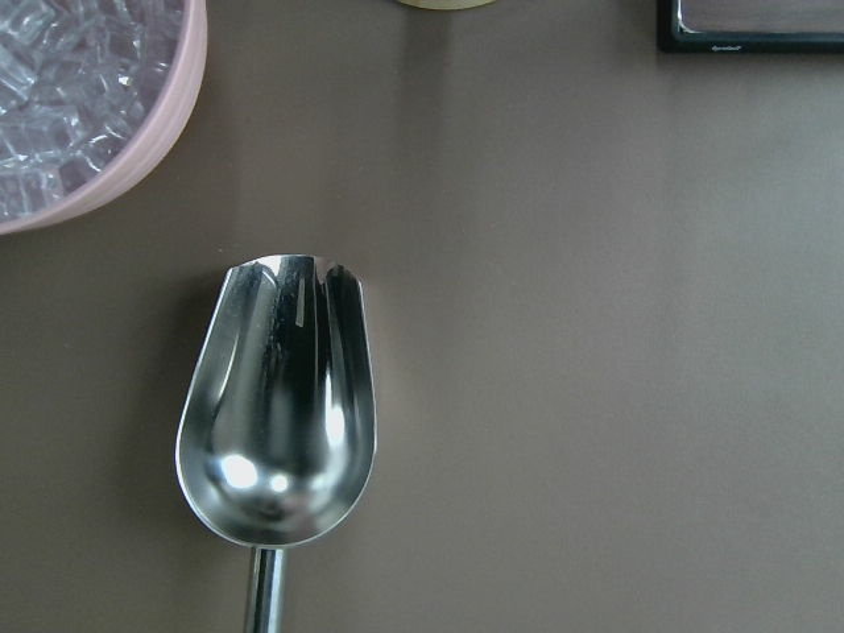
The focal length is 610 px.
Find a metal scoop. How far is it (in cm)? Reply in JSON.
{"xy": [277, 429], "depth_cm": 31.4}
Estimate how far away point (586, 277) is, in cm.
34.2
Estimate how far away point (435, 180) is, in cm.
33.8
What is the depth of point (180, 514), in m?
0.339
